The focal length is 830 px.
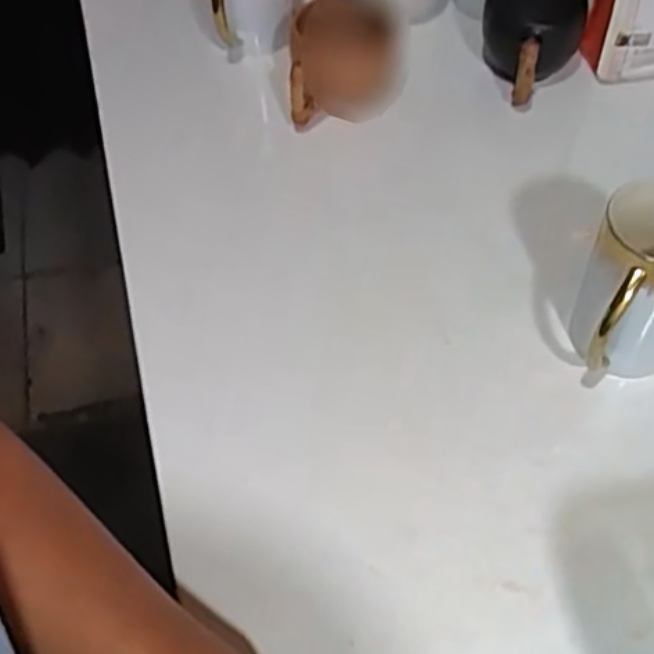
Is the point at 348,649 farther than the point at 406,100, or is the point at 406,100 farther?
the point at 406,100

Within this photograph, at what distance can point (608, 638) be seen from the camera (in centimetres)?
41.5

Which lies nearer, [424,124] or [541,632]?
[541,632]

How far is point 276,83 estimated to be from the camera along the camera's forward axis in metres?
0.72

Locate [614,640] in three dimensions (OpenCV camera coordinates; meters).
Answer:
(0.154, 0.168, 0.414)

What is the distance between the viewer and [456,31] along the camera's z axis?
78.8 centimetres

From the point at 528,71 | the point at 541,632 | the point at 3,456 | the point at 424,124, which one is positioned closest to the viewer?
the point at 3,456

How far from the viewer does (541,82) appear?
28.30 inches

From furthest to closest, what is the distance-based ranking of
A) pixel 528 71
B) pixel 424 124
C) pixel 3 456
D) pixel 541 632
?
pixel 424 124 > pixel 528 71 > pixel 541 632 > pixel 3 456

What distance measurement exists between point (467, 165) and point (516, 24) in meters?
0.12

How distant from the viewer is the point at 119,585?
365 millimetres

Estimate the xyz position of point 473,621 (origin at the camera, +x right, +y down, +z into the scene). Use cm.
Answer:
(7.8, 15.7, 42.1)

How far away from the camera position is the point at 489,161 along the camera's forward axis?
712 mm

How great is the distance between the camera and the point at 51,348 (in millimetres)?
1817

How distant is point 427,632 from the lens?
418mm

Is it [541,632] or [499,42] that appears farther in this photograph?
[499,42]

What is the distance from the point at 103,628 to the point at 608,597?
263 mm

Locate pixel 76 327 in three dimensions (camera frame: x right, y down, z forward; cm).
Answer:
(-52.5, 1.0, 181.6)

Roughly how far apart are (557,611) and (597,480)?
0.09 metres

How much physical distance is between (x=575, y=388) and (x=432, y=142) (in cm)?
31.7

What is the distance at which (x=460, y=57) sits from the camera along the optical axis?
0.76 meters

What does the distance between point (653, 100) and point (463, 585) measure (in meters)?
0.50

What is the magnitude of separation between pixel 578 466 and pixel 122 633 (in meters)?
0.27
